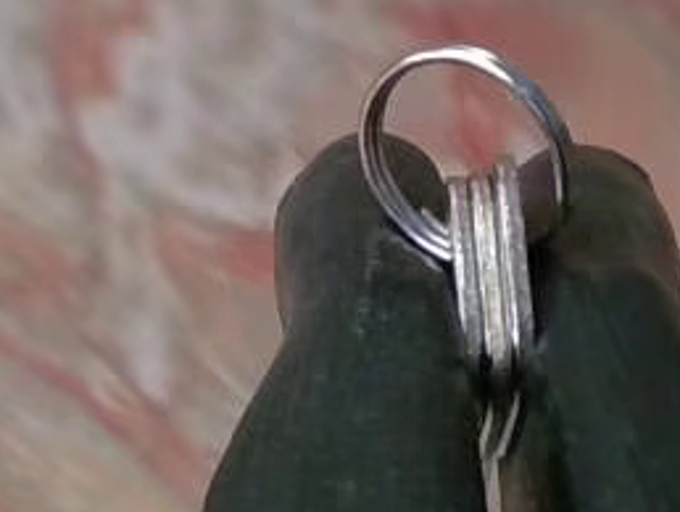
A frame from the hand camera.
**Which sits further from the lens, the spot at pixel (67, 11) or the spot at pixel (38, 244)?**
The spot at pixel (38, 244) is farther.

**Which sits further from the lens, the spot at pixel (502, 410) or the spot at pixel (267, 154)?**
The spot at pixel (267, 154) is farther.

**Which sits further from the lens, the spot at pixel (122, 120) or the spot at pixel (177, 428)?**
The spot at pixel (177, 428) is farther.

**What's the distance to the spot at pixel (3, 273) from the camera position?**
Estimated at 46.2 cm.

